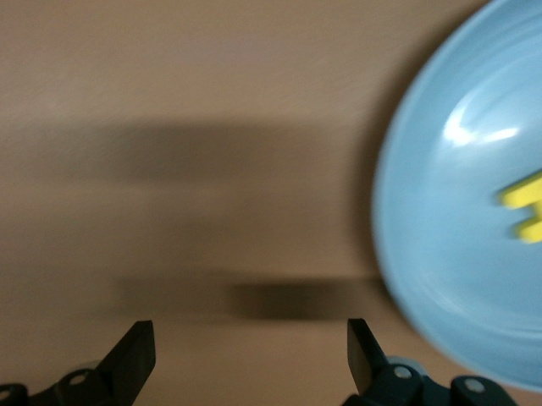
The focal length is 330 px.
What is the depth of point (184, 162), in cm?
17.4
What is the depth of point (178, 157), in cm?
17.4
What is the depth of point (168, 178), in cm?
17.6
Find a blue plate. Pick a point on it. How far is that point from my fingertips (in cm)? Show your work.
Where the fingertips would meet: at (251, 323), depth ≈ 16.4 cm
Blue plate: at (463, 139), depth ≈ 15.9 cm
Ahead = object depth - fingertip depth = 15.9 - 16.4 = -0.5 cm
Right of the fingertips ≈ 10.4 cm
Down from the fingertips ≈ -9.1 cm
Distance = √(ahead² + right² + down²) = √((-0.5)² + 10.4² + (-9.1)²) = 13.8 cm
